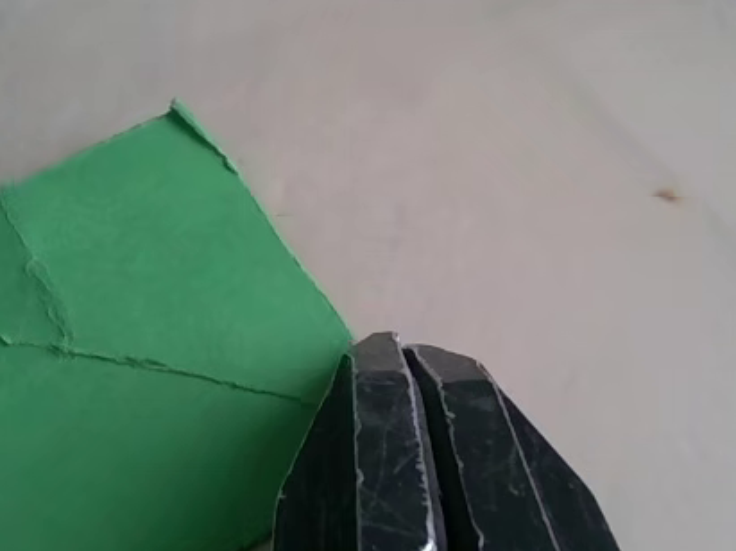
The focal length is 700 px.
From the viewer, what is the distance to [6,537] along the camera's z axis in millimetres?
86

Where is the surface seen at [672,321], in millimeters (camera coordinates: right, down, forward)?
(51, 8, 118)

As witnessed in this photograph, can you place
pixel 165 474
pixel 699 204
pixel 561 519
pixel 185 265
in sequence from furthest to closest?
pixel 699 204 > pixel 185 265 > pixel 165 474 > pixel 561 519

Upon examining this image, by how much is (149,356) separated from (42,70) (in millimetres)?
81

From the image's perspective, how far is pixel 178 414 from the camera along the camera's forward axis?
97mm

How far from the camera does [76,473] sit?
9.1 centimetres

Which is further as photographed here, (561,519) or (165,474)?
(165,474)

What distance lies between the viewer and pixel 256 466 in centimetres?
9.4

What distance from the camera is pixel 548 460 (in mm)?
70

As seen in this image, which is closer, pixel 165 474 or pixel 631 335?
pixel 165 474

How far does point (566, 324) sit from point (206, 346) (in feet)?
0.19

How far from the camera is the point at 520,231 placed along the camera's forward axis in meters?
0.13

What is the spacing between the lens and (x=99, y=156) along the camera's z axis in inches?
4.99

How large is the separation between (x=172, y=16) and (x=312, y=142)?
2.07 inches

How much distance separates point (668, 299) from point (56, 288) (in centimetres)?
10.1

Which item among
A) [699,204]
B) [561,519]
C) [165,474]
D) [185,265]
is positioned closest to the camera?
[561,519]

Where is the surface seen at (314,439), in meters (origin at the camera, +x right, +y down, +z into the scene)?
(-0.006, 0.017, 0.075)

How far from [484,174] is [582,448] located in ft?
0.18

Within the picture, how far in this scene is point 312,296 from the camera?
0.11 metres

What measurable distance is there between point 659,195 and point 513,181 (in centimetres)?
2.9

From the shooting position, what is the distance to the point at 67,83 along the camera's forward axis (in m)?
0.14

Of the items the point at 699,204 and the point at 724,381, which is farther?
the point at 699,204

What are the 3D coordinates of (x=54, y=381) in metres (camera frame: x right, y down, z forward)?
(-0.044, 0.015, 0.098)
